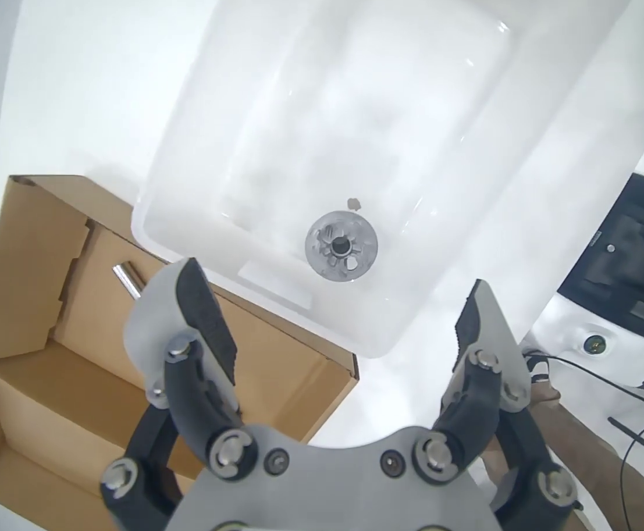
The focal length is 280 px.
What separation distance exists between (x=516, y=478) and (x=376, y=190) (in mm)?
230

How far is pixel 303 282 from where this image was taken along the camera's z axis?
0.925ft

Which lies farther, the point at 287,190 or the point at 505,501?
the point at 287,190

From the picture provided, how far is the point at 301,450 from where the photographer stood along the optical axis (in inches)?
2.36

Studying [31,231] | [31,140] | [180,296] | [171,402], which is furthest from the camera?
[31,140]

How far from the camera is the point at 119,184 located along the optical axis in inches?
9.95

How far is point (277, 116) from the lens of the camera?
0.24 metres

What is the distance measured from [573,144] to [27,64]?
50.0 cm

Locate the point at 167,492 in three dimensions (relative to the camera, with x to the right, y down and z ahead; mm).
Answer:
(-41, 61, 69)

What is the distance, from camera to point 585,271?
56.4cm

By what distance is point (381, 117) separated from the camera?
24.2 centimetres

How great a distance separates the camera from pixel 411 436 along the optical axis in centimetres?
6.3

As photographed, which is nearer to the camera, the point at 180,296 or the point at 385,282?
the point at 180,296

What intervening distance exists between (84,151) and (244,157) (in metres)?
0.15

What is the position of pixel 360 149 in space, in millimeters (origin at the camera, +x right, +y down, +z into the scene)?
(34, -104, 250)

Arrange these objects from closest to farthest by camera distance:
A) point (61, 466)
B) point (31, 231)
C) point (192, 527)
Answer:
1. point (192, 527)
2. point (31, 231)
3. point (61, 466)

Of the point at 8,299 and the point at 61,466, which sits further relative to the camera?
the point at 61,466

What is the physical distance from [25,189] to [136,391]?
0.786ft

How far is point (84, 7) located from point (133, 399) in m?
0.38

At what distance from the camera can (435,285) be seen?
296mm

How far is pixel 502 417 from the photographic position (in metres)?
0.08

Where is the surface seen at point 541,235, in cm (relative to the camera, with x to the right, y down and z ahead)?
(22.2, -3.0, 27.9)

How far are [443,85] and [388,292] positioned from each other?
195mm
